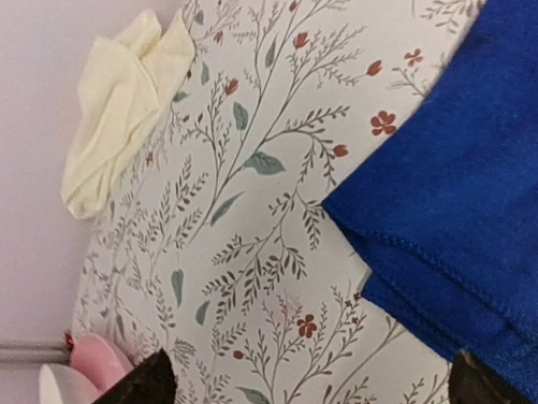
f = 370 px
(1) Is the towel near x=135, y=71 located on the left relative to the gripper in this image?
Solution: Yes.
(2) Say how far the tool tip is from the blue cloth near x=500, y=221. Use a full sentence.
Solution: The separation between the fingertips and the blue cloth measures 0.108m.
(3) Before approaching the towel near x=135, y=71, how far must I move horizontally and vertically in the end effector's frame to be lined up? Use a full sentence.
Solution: In the gripper frame, pointing the fingers straight at the towel near x=135, y=71 calls for a shift of 0.192m to the left and 0.052m up.
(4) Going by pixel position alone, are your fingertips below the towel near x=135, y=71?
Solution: Yes.
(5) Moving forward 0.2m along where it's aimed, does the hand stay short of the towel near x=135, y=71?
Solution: Yes.
